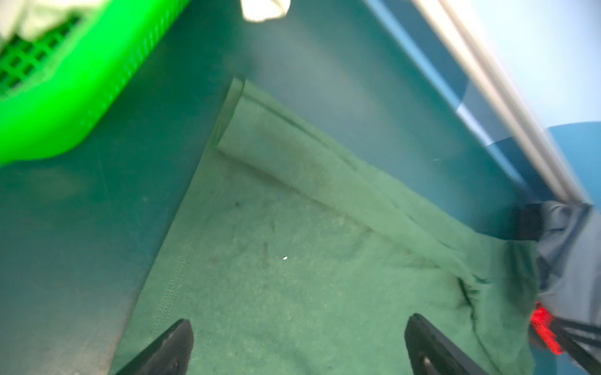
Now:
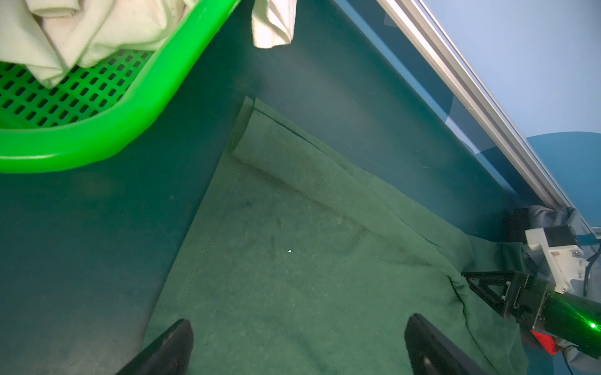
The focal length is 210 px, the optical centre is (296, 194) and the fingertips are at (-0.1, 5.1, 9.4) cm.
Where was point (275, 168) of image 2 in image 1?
[268, 163]
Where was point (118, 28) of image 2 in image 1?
out of view
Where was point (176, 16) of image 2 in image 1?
out of view
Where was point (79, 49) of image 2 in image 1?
[15, 13]
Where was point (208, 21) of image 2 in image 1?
out of view
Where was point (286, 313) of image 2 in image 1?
[281, 327]
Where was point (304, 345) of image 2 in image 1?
[300, 362]
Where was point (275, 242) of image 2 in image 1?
[268, 248]
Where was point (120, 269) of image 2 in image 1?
[82, 286]
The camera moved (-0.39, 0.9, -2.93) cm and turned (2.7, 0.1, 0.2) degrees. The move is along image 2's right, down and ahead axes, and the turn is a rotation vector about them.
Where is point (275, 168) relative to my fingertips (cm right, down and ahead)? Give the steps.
Match in image 1: (268, 163)
Lens distortion: small
With the camera's turn undone = (268, 163) rotated by (-2.7, -0.1, -0.2) degrees = (268, 173)
Parallax in x = 268 - 275 = -7 px, too small to triangulate
Depth by eye ≈ 23.1 cm
Right of the camera ≈ -2.3 cm
Down from the camera ≈ -2.7 cm
Offset = (right, down, depth) - fingertips = (-2.3, -2.7, 23.1) - (-0.1, 5.1, 9.4) = (-2.2, -7.8, 13.7) cm
Between the fingers? no
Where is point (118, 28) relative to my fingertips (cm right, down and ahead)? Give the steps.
Match in image 1: out of view, so can't triangulate
Depth by eye ≈ 15.8 cm
Right of the camera ≈ -13.4 cm
Down from the camera ≈ -11.8 cm
Offset = (right, down, depth) - fingertips = (-13.4, -11.8, 15.8) - (-0.1, 5.1, 9.4) = (-13.3, -16.9, 6.4) cm
Between the fingers? no
